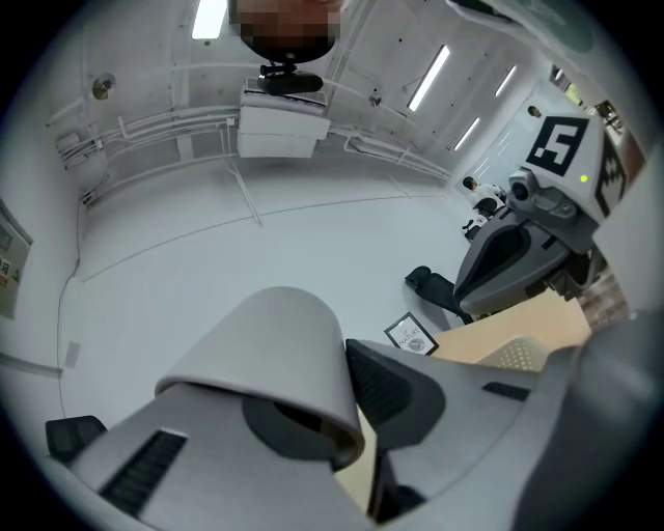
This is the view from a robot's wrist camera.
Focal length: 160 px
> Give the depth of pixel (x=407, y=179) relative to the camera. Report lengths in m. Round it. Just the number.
3.04
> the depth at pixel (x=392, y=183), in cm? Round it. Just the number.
258
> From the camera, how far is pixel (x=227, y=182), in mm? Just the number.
1213
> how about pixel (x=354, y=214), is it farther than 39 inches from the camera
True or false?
true
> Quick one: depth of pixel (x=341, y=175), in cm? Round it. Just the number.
198
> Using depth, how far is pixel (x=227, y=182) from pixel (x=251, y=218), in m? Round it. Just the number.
0.56
